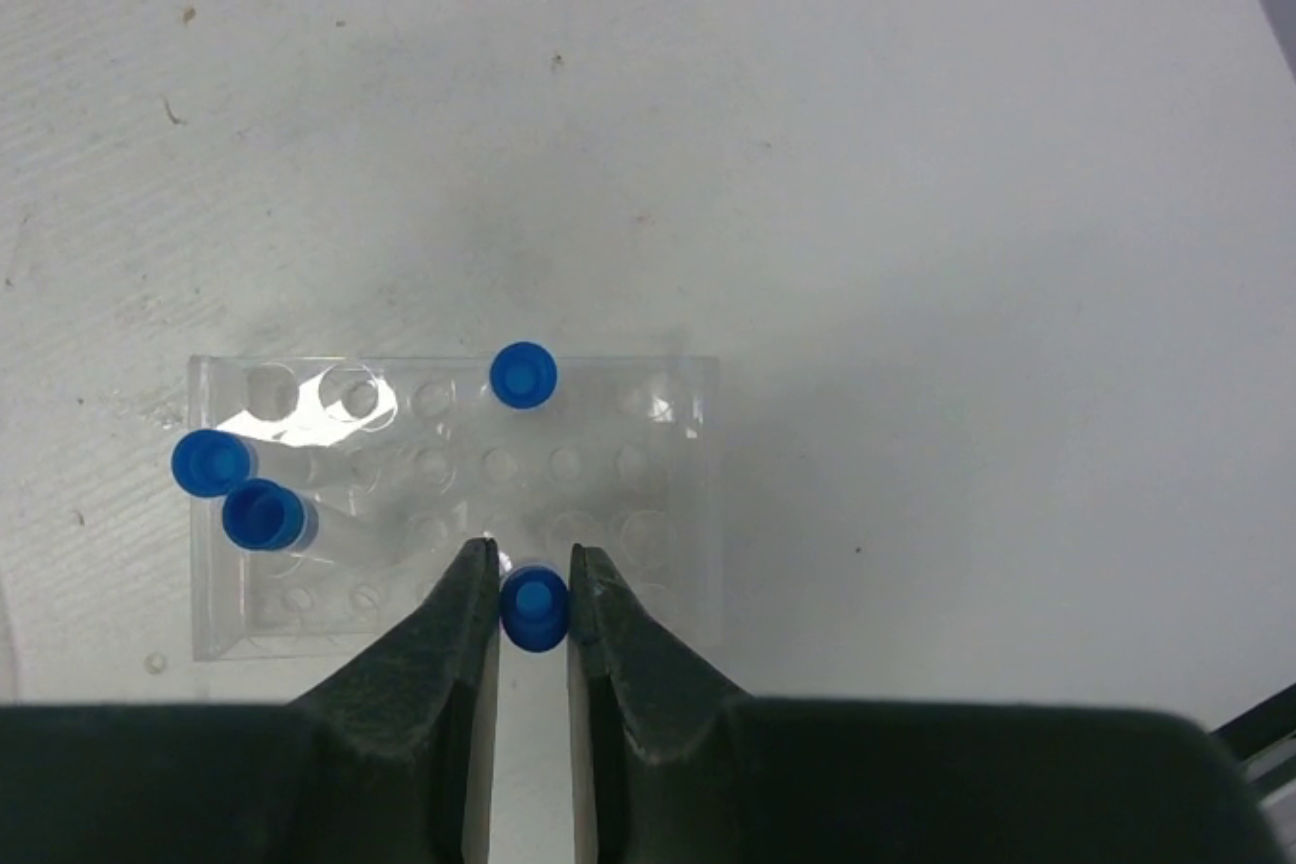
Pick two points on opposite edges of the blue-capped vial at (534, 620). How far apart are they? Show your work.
Actual size ≈ 1.3 cm
Edges: (534, 567), (534, 651)
Size in pixels = 651 − 567 = 84 px
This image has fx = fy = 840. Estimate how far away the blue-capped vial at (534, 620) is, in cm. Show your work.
Depth = focal length × actual size / size in pixels = 840 × 1.3 / 84 = 13.0 cm
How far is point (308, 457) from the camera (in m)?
0.230
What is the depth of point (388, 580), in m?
0.237
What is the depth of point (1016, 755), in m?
0.033
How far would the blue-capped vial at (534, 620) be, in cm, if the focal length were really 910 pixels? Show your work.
Depth = focal length × actual size / size in pixels = 910 × 1.3 / 84 = 14.1 cm
